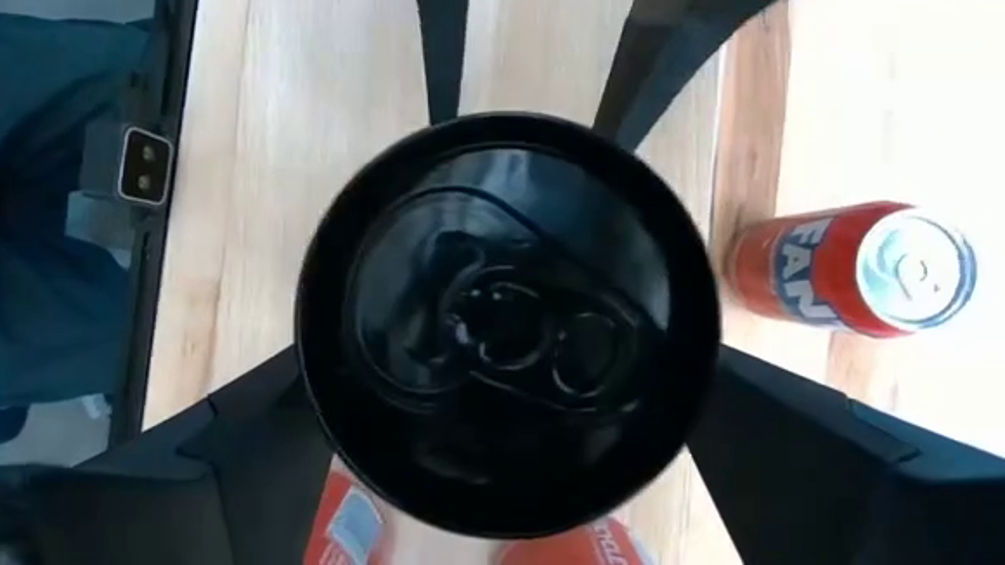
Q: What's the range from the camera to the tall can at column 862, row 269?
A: Roughly 24.9 centimeters.
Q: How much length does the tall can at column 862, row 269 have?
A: Approximately 12.5 centimeters.
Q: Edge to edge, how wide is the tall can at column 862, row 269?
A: About 5.9 centimeters.
